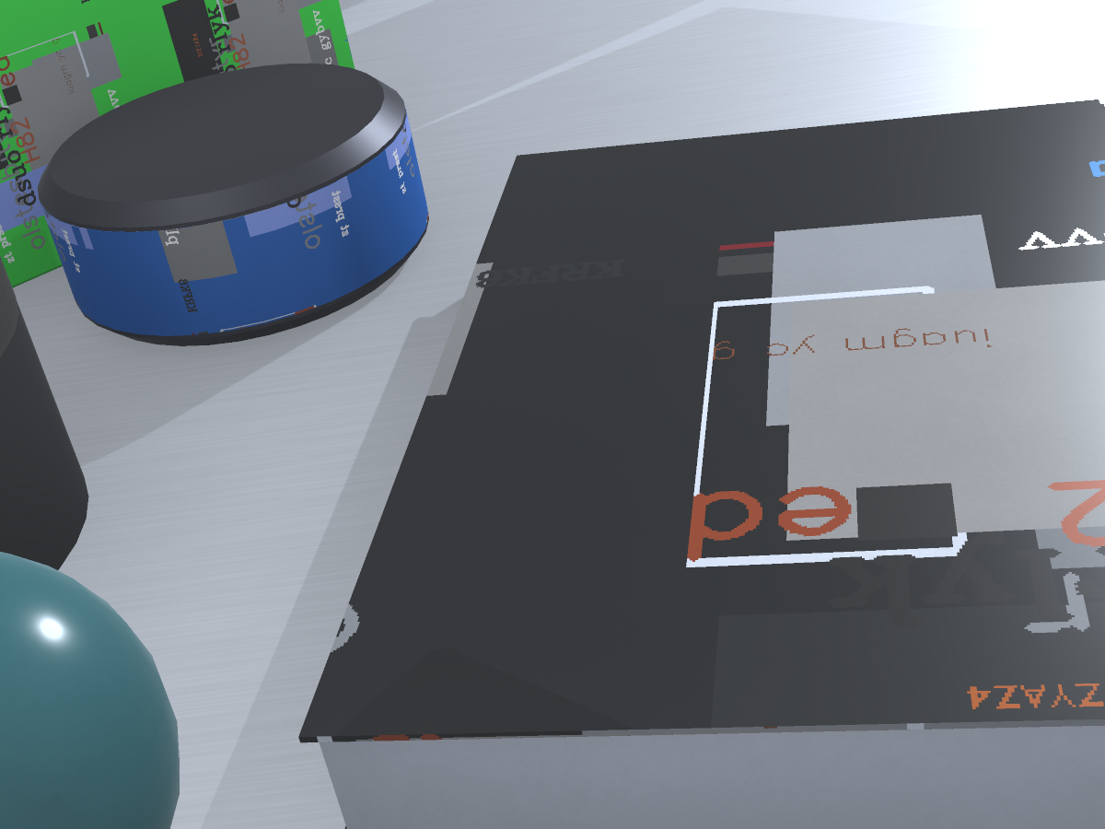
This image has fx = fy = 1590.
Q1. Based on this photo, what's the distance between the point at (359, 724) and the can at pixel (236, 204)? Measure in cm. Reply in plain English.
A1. The can at pixel (236, 204) lies at a distance from the point at (359, 724) of about 15.6cm.

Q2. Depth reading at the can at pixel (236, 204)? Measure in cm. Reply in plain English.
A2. In camera coordinates, the can at pixel (236, 204) has a depth of 32.9cm.

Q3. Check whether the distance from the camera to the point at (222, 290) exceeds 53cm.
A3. Nope

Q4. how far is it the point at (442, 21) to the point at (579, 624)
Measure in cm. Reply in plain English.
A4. The segment joining the point at (442, 21) and the point at (579, 624) has a length of 34.2cm.

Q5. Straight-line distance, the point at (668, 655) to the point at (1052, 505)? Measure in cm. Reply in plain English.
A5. The Euclidean distance from the point at (668, 655) to the point at (1052, 505) measures 5.8cm.

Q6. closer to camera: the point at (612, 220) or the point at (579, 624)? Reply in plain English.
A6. Of the point at (612, 220) and the point at (579, 624), the one in front from the camera's view is the point at (579, 624).

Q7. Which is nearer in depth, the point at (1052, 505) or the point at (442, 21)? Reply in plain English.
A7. For the point at (1052, 505) versus the point at (442, 21), closer to the camera is the point at (1052, 505).

